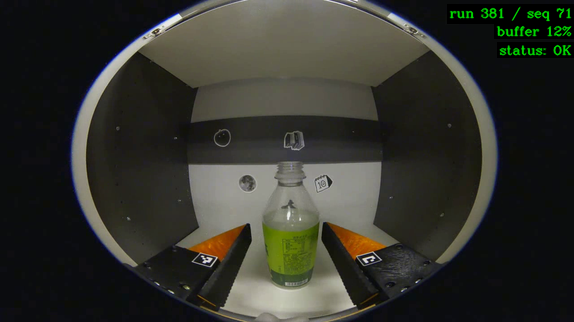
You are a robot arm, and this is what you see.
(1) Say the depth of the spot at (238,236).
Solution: 10.9 centimeters.
